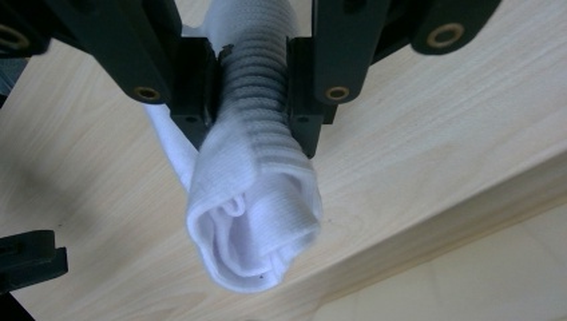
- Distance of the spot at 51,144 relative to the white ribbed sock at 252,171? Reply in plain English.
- Straight-line distance, the white ribbed sock at 252,171 to the spot at 51,144: 28.2 centimetres.
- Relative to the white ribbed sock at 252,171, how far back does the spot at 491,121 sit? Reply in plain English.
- The spot at 491,121 sits deeper in the scene than the white ribbed sock at 252,171, by 8.5 centimetres.
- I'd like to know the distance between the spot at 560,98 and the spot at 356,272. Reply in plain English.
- Going straight from the spot at 560,98 to the spot at 356,272 covers 16.2 centimetres.
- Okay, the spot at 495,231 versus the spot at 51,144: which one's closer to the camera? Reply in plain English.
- Measured from the camera, the closer of the spot at 495,231 and the spot at 51,144 is the spot at 495,231.
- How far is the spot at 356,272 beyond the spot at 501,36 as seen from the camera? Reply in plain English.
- Seen from the camera, the spot at 356,272 lies further off than the spot at 501,36 by about 6.9 centimetres.
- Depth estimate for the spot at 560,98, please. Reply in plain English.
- The depth of the spot at 560,98 is 15.1 centimetres.
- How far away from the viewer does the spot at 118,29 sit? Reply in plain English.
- Looking through the camera, the spot at 118,29 is about 5.0 centimetres away.
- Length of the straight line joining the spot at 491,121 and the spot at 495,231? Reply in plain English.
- A straight line from the spot at 491,121 to the spot at 495,231 would be 6.9 centimetres long.
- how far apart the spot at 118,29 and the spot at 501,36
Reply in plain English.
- The distance from the spot at 118,29 to the spot at 501,36 is 17.8 centimetres.
